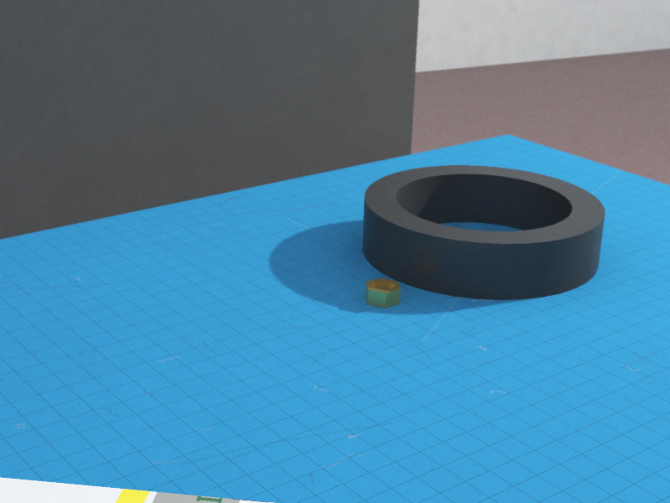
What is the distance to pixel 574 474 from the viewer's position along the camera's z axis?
32.1 centimetres

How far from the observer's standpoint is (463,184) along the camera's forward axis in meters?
0.512

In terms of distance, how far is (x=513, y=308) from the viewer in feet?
1.408

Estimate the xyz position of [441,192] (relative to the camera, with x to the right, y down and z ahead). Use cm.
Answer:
(5.0, -2.8, 51.1)

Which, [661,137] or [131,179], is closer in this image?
[131,179]

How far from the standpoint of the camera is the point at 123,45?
0.601 metres

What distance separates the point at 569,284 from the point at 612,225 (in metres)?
0.088

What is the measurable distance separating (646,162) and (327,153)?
2.661 metres

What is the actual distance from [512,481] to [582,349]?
95 millimetres

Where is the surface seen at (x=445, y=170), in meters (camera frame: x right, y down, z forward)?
(0.052, -0.038, 0.515)

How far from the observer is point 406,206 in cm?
49.9

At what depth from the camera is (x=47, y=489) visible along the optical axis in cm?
30.7

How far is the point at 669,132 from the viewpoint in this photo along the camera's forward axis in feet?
11.546

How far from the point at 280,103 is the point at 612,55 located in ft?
13.878

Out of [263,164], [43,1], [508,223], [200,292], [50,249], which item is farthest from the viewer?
[263,164]

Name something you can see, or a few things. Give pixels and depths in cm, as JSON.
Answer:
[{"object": "nut", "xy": [382, 292], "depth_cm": 42.4}]

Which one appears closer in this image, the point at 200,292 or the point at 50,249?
the point at 200,292

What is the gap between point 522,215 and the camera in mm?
510
